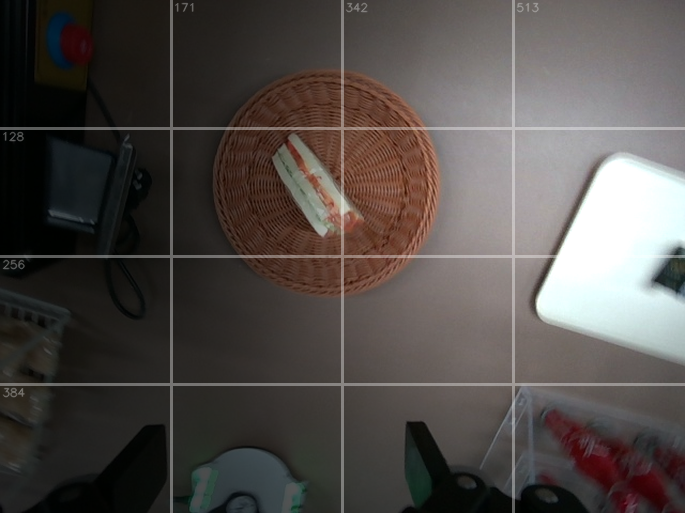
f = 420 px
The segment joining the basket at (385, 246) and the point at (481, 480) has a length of 0.496m.
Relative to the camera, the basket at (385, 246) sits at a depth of 0.593m.
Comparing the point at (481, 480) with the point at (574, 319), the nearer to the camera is the point at (481, 480).
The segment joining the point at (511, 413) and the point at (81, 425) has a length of 0.737m.
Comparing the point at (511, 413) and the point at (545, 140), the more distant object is the point at (511, 413).
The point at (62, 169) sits 0.512m from the camera.
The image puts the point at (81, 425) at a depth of 0.703m.
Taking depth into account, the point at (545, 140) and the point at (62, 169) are 0.638m apart.
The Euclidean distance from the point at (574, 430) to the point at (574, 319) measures 0.177m.
